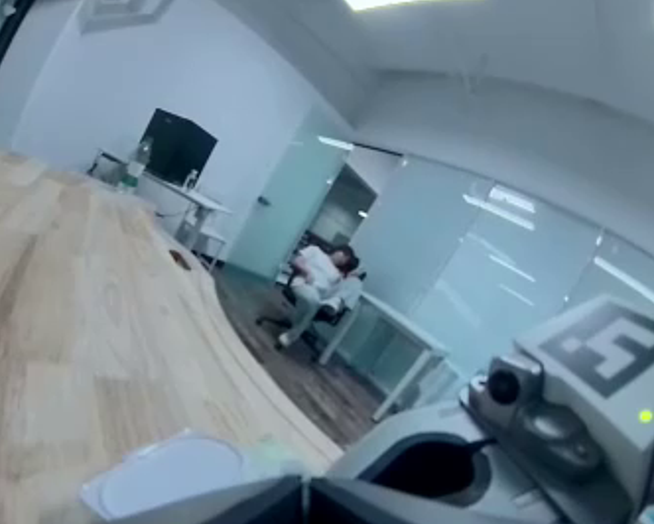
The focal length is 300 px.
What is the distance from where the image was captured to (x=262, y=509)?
6.9 centimetres

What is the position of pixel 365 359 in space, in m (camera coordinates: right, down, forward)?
(0.421, 1.017, 3.017)

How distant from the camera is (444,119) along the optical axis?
11.765 feet

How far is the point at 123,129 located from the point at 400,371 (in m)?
3.636

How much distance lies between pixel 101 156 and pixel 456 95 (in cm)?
396.5

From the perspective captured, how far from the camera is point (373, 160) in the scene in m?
4.326

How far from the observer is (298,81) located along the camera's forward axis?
360.7 cm

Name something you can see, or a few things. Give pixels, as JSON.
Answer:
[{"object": "white lid", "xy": [156, 475]}]

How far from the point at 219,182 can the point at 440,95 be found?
2984 mm

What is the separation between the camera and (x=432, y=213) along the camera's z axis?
3.313 m

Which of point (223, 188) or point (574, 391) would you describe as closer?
point (574, 391)

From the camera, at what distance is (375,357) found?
118.31 inches

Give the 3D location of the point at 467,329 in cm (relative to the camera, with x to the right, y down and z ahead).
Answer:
(134.5, 59.8, 265.4)

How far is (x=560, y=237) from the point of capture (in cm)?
243.0

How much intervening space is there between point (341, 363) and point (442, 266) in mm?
1460

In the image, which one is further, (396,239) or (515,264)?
(396,239)

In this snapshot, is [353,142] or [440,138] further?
[353,142]

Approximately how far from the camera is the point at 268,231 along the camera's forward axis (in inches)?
162.44
